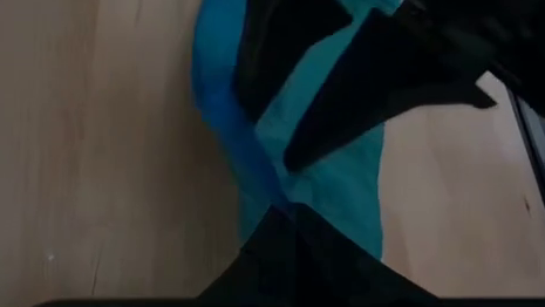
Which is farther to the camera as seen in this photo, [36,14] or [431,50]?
[36,14]

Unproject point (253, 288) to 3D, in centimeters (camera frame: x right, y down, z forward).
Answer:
(-0.3, 2.1, 6.0)

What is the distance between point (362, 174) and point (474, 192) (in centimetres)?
9.9

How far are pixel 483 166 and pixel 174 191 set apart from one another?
0.725ft

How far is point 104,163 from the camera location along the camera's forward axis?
0.499 feet

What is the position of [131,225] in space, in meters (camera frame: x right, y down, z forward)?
(-0.056, 0.029, 0.149)

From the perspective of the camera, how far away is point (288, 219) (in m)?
0.092

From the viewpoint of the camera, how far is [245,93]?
152mm

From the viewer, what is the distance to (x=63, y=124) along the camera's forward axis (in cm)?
15.0

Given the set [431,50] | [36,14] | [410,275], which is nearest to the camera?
[431,50]

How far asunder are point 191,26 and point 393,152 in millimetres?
139

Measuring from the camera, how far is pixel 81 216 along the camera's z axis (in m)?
0.141

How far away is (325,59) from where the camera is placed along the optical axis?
22.2cm

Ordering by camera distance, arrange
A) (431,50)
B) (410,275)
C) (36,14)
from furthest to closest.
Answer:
(410,275) → (36,14) → (431,50)

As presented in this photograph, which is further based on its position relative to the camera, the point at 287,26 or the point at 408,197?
the point at 408,197

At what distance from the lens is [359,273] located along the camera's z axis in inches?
2.58

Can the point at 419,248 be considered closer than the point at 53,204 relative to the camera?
No

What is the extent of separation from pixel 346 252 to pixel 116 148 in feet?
0.382

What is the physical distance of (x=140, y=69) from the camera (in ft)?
0.572

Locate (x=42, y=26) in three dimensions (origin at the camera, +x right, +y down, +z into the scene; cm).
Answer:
(-9.9, -5.5, 15.9)

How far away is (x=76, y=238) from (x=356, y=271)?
0.113 metres

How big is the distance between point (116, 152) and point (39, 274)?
5.3 cm

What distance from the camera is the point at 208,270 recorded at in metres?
0.157
